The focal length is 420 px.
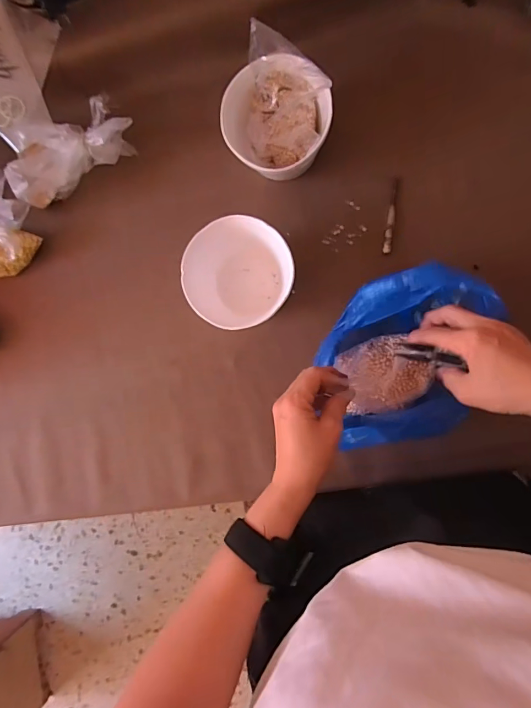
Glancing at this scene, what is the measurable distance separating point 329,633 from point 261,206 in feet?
1.55

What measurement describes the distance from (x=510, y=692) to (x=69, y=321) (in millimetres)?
583

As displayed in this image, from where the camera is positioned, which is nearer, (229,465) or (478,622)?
(478,622)

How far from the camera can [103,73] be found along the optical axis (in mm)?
517

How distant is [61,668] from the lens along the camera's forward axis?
4.301 feet

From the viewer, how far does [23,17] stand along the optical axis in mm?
521

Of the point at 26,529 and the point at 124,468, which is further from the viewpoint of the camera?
the point at 26,529

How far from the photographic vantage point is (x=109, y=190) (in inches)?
22.75

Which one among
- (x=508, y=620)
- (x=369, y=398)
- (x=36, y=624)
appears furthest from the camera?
(x=36, y=624)

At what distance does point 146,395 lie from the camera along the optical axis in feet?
1.85

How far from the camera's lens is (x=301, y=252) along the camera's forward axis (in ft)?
1.78

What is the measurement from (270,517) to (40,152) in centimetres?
53.7

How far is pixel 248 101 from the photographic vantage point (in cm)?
48.1

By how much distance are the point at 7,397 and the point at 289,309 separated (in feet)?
1.36

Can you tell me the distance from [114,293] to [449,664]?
53.1 cm

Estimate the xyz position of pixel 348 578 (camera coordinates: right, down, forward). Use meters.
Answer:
(0.056, 0.151, 0.282)

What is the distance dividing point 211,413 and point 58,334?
0.24 meters

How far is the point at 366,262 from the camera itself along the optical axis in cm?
53.9

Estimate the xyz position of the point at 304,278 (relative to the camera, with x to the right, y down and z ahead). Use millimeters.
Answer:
(50, -98, 543)

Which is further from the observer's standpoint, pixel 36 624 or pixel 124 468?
pixel 36 624

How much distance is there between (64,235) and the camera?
1.934ft

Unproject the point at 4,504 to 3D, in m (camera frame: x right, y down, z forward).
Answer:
(-0.366, 0.210, 0.589)

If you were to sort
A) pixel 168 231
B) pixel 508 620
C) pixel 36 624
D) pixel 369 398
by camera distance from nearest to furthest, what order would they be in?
pixel 508 620, pixel 369 398, pixel 168 231, pixel 36 624
